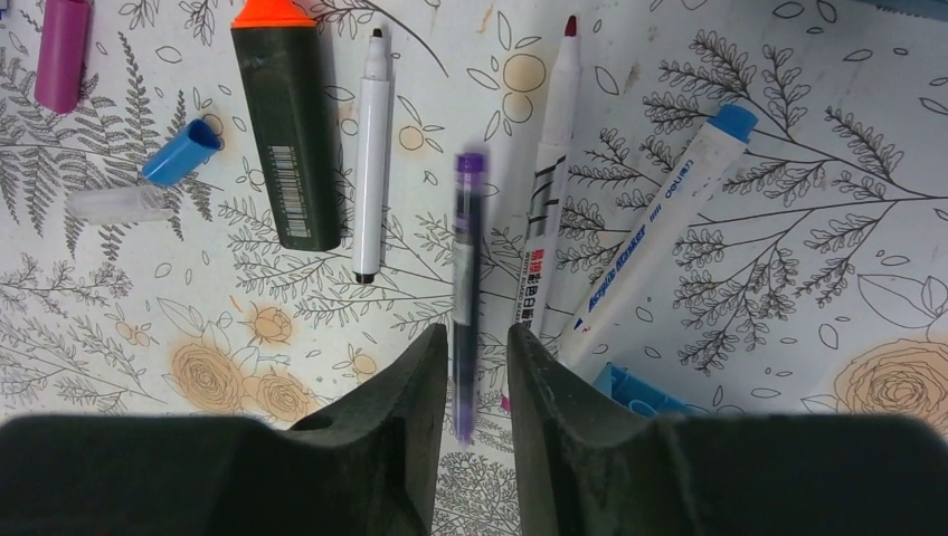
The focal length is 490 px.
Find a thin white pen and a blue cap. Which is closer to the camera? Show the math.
Thin white pen: at (373, 99), depth ~ 15.2 cm
Blue cap: at (736, 120), depth ~ 12.7 cm
Depths: 12.7 < 15.2
Closer to the camera: blue cap
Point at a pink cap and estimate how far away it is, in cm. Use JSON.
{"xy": [67, 83], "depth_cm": 17.7}
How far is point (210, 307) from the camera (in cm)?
21.4
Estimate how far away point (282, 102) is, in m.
0.151
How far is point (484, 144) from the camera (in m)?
0.156
